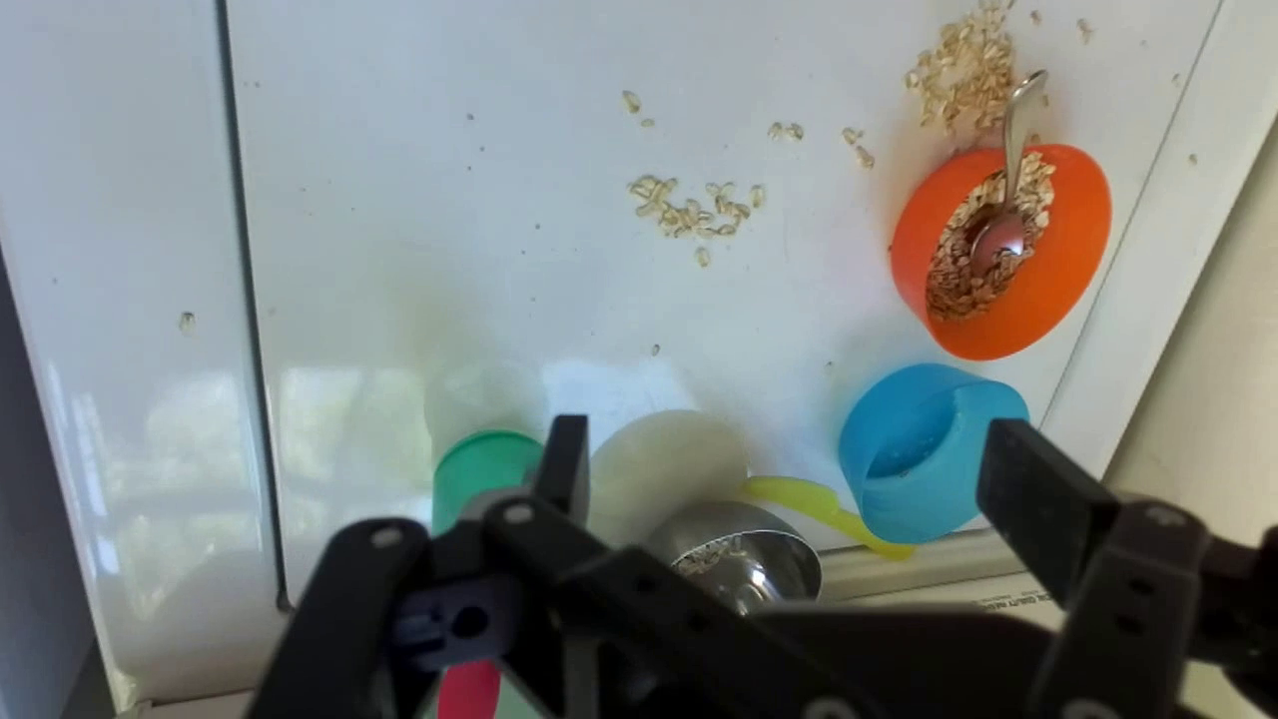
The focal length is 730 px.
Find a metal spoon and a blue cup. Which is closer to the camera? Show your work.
Metal spoon: pixel (995, 228), depth ≈ 40.9 cm
Blue cup: pixel (912, 437), depth ≈ 48.7 cm
Compare the depths: 40.9 < 48.7
Closer to the camera: metal spoon
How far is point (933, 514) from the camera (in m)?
0.48
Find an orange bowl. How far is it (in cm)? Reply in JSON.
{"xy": [1022, 316], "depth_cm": 42.3}
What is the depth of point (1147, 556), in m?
0.10
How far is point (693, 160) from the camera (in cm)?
35.2
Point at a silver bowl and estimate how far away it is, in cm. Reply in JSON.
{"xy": [734, 572], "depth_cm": 46.9}
